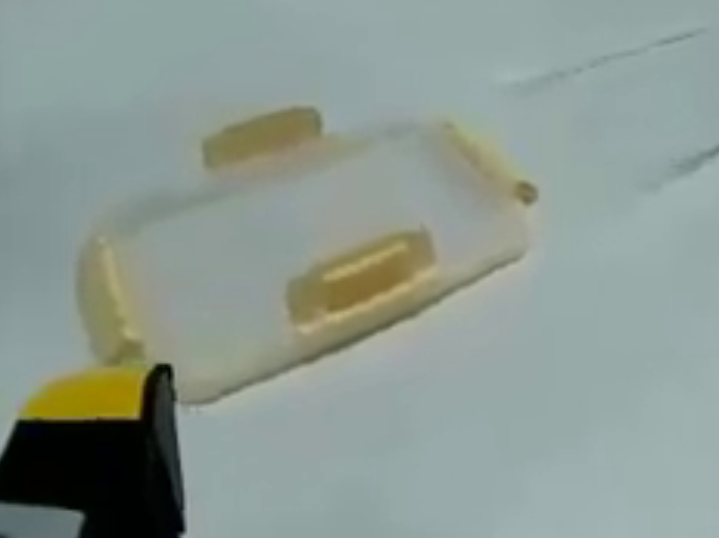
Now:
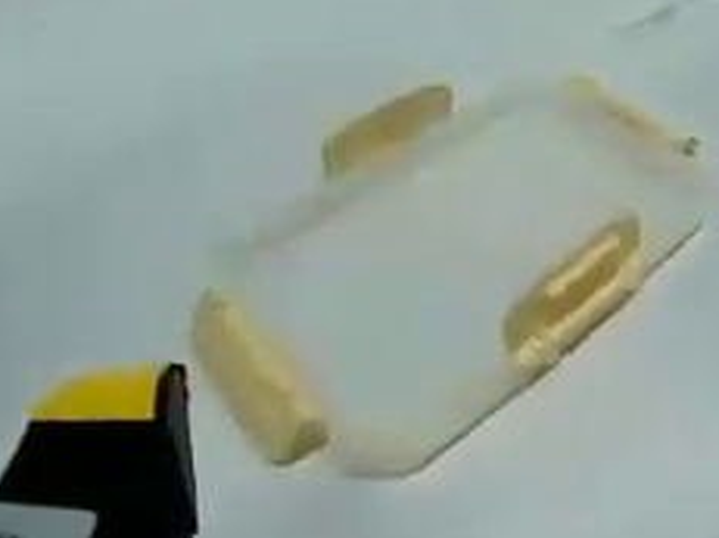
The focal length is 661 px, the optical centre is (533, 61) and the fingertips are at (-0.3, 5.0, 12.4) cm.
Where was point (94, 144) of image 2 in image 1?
[44, 124]
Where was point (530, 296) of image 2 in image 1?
[309, 278]
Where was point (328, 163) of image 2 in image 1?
[208, 158]
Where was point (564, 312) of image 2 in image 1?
[352, 301]
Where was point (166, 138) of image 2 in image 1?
[100, 126]
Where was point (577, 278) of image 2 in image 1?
[357, 272]
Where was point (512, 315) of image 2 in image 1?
[291, 291]
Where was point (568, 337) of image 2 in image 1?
[352, 323]
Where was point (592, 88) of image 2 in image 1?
[450, 130]
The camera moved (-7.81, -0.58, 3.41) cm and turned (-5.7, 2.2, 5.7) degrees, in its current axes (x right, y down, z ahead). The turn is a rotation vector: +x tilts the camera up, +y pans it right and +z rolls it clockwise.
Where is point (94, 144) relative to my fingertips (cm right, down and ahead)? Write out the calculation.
In image 1: (44, 124)
Lens distortion: too large to triangulate
Estimated depth ≈ 26.5 cm
Right of the camera ≈ -21.1 cm
Down from the camera ≈ 4.0 cm
Offset = (right, down, depth) − fingertips = (-21.1, 4.0, 26.5) − (-0.3, 5.0, 12.4) = (-20.8, -1.0, 14.1) cm
Would closing now pinch that exact spot? no
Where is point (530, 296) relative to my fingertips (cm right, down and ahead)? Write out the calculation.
In image 1: (309, 278)
Lens distortion: too large to triangulate
Estimated depth ≈ 17.8 cm
Right of the camera ≈ -0.1 cm
Down from the camera ≈ 6.7 cm
Offset = (right, down, depth) − fingertips = (-0.1, 6.7, 17.8) − (-0.3, 5.0, 12.4) = (0.2, 1.7, 5.4) cm
Would closing now pinch that exact spot? no
